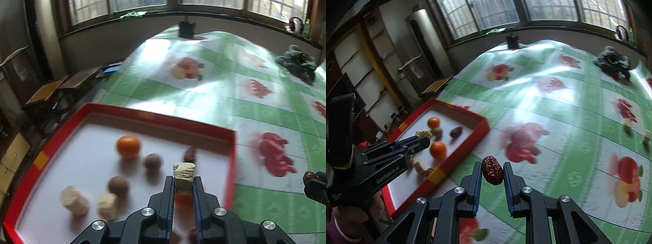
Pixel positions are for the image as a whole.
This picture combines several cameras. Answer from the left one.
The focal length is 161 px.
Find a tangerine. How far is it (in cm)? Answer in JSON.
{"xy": [128, 146], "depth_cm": 19.0}
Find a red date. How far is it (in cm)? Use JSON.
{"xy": [190, 154], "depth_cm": 19.7}
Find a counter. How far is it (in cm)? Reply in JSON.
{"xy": [262, 109], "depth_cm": 29.5}
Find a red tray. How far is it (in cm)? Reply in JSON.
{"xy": [232, 156], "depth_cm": 19.7}
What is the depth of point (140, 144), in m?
0.200
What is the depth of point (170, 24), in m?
1.083
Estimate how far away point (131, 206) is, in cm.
16.4
